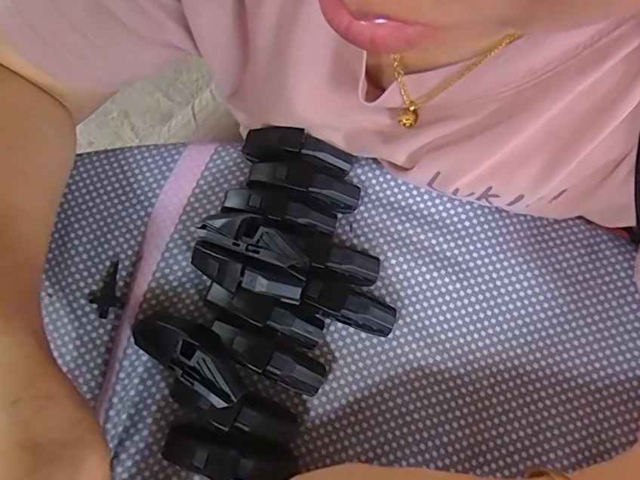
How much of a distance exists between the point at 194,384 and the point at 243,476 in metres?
0.054

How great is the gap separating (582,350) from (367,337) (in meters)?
0.133

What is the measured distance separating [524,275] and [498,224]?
0.037 m

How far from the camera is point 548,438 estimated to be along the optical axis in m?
0.253

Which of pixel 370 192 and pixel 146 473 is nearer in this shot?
pixel 146 473

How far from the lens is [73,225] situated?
280 millimetres

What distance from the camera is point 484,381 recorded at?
261mm

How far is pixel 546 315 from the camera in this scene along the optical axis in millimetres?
272

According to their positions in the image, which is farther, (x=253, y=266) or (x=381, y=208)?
(x=381, y=208)

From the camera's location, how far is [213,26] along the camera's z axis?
0.789 feet

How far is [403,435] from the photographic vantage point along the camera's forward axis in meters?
0.252

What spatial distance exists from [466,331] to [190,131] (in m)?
0.336

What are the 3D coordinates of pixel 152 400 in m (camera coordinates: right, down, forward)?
(-0.098, 0.093, 0.252)

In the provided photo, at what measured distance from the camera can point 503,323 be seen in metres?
0.270

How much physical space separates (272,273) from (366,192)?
90 millimetres

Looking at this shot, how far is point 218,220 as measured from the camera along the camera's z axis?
263mm

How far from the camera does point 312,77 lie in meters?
0.244

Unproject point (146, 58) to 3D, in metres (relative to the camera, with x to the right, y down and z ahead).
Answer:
(-0.108, -0.113, 0.269)

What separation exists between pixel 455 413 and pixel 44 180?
283mm

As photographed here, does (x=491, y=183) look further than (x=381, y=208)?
No

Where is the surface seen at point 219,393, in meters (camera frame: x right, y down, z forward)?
(-0.053, 0.081, 0.230)
